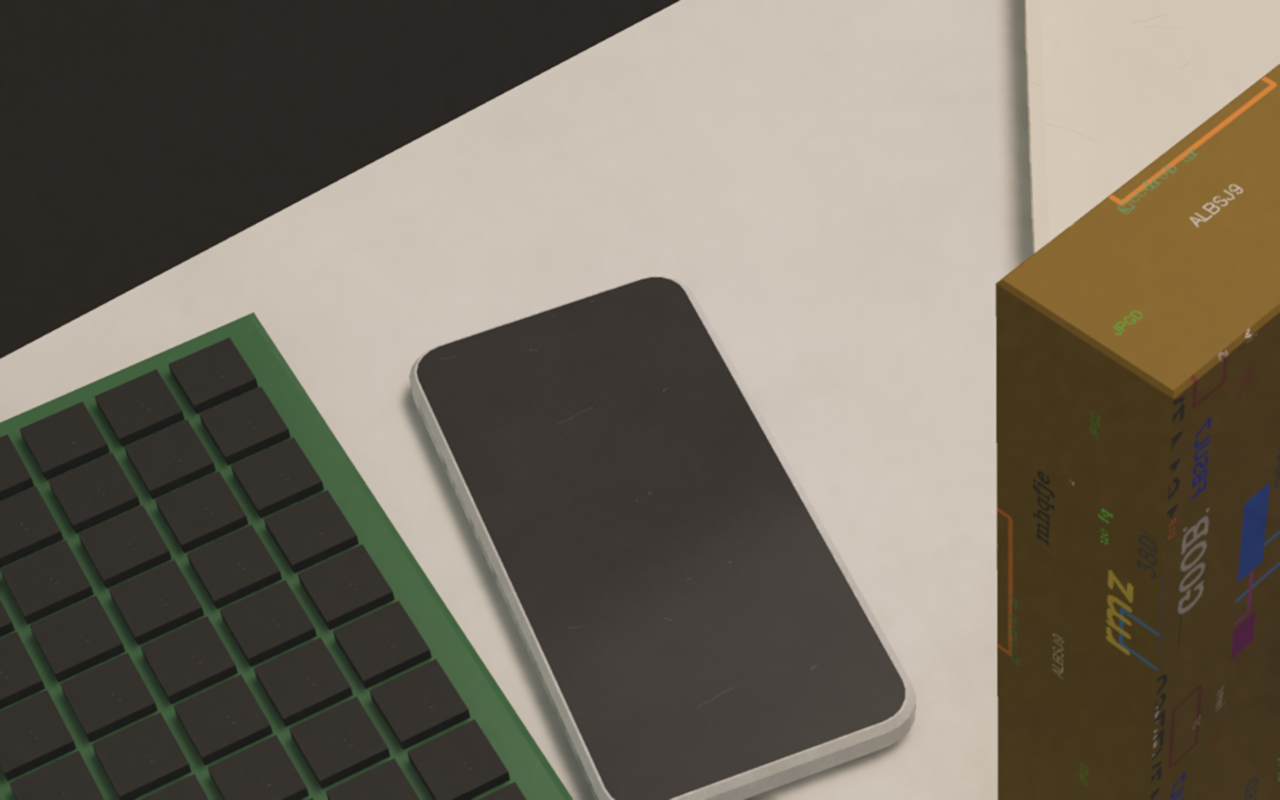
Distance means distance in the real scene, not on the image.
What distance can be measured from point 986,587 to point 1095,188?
12.7 cm

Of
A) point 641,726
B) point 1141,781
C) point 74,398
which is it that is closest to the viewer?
point 1141,781

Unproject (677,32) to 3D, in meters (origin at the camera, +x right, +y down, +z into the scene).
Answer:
(0.010, -0.098, 0.822)

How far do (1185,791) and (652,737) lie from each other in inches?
5.04

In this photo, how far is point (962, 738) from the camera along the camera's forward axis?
659mm

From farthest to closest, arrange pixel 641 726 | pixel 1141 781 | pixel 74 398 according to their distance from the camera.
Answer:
pixel 74 398 → pixel 641 726 → pixel 1141 781

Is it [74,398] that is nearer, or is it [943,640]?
[943,640]

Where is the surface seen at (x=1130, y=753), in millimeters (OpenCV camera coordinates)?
(89, 64, 560)

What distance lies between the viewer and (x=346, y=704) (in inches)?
25.91

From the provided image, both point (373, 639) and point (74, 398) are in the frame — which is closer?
point (373, 639)

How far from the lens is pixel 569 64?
2.679ft

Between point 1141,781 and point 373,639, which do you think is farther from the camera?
point 373,639

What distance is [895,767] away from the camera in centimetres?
65.5

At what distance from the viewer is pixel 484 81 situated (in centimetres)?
100.4

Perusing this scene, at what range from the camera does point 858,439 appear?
2.358 ft

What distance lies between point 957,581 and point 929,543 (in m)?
0.013

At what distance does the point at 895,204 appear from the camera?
2.527 feet

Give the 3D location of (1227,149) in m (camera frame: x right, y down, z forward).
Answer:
(0.099, -0.042, 0.520)

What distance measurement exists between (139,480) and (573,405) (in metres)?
0.102

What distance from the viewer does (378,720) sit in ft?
2.159

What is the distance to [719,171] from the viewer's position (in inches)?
30.86

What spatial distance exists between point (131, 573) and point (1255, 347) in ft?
0.960

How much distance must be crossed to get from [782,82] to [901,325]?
0.308 ft
